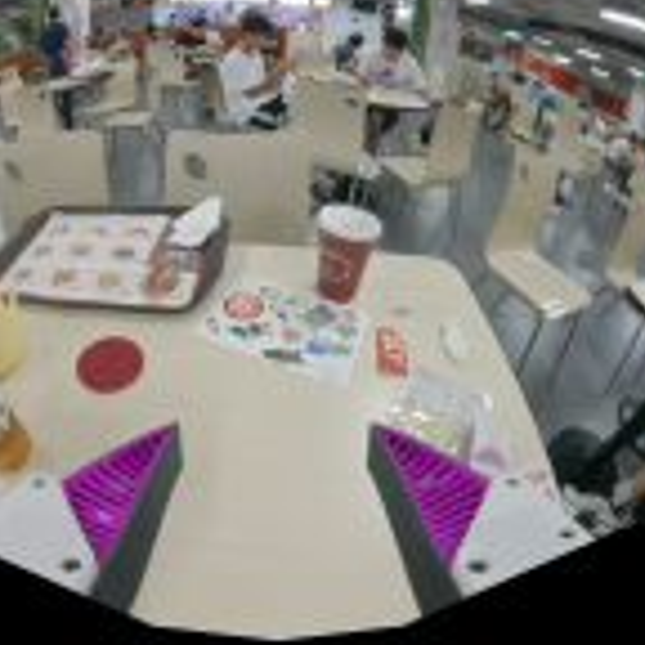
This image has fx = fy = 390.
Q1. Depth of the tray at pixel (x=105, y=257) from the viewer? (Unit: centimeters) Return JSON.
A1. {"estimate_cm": 57.1}

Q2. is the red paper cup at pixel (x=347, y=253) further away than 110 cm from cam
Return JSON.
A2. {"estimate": false}

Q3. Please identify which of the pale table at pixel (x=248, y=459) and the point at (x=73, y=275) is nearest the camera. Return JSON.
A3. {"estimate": "pale table at pixel (x=248, y=459)"}

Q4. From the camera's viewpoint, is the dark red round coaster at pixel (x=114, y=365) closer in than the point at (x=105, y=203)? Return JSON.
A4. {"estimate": true}

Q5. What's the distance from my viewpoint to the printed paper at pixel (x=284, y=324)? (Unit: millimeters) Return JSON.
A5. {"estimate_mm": 541}

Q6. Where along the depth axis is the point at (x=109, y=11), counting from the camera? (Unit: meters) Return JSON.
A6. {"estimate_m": 4.783}

